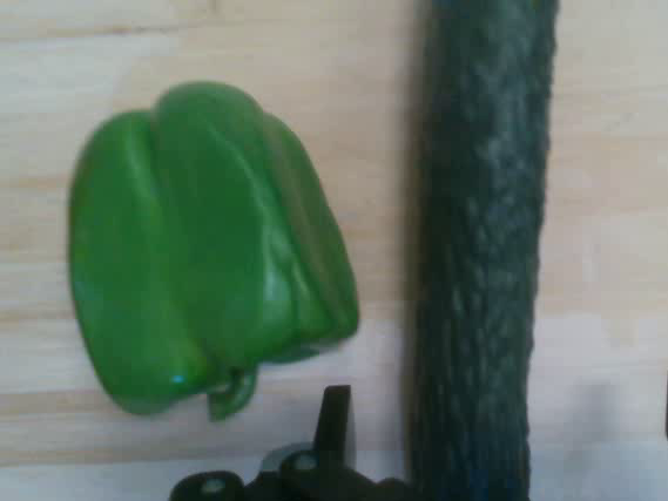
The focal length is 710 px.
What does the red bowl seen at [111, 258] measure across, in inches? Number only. No red bowl in view.
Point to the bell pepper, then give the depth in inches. [201, 246], 7.4 inches
